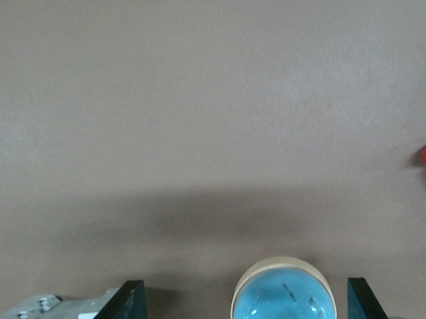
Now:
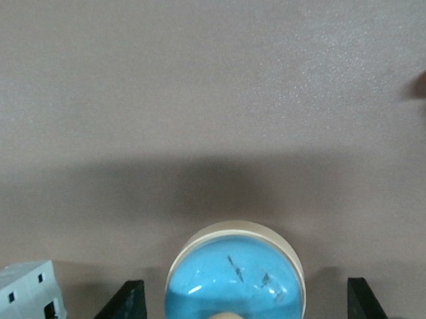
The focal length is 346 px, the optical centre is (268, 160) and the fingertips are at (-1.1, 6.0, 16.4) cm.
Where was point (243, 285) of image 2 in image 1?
[295, 305]
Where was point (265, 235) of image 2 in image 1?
[307, 268]
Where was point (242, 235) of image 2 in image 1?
[291, 267]
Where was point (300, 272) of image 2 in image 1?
[332, 296]
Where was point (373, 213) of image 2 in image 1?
[385, 251]
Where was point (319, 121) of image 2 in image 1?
[346, 181]
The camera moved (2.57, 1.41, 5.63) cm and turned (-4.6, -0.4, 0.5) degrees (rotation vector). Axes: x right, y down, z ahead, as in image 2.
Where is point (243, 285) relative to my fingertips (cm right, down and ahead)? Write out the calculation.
Same point in image 1: (295, 305)
Lens distortion: small
Without the rotation = (295, 305) rotated by (4.6, 0.4, -0.5) degrees = (298, 273)
Parallax in x = 298 - 243 = 55 px
Pixels from centre = 298 - 268 = 30 px
Depth = (focal length × move right - pixels from centre × move ahead) / parallax = (346 × 2.57 - 30 × 5.63) / 55 = (889.22 - 168.9) / 55 = 720.32 / 55 = 13.1 cm
Right of the camera = (x - centre x) × depth / focal length = (243 - 268) × 13.1 / 346 = -0.9 cm
Down from the camera = (y - centre y) × depth / focal length = (285 - 160) × 13.1 / 346 = 4.7 cm
From the fingertips = (right, down, depth) - fingertips = (-0.9, 4.7, 13.1) - (-1.1, 6.0, 16.4) = (0.2, -1.3, -3.3) cm
Is that point where the fingertips would close? maybe
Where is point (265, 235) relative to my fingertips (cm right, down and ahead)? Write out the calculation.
Same point in image 1: (307, 268)
Lens distortion: small
Without the rotation = (307, 268) rotated by (4.6, 0.4, -0.5) degrees = (309, 238)
Parallax in x = 309 - 265 = 44 px
Pixels from centre = 309 - 268 = 41 px
Depth = (focal length × move right - pixels from centre × move ahead) / parallax = (346 × 2.57 - 41 × 5.63) / 44 = (889.22 - 230.83) / 44 = 658.39 / 44 = 15.0 cm
Right of the camera = (x - centre x) × depth / focal length = (265 - 268) × 15.0 / 346 = -0.1 cm
Down from the camera = (y - centre y) × depth / focal length = (235 - 160) × 15.0 / 346 = 3.3 cm
From the fingertips = (right, down, depth) - fingertips = (-0.1, 3.3, 15.0) - (-1.1, 6.0, 16.4) = (1.0, -2.7, -1.4) cm
Is that point where the fingertips would close? no
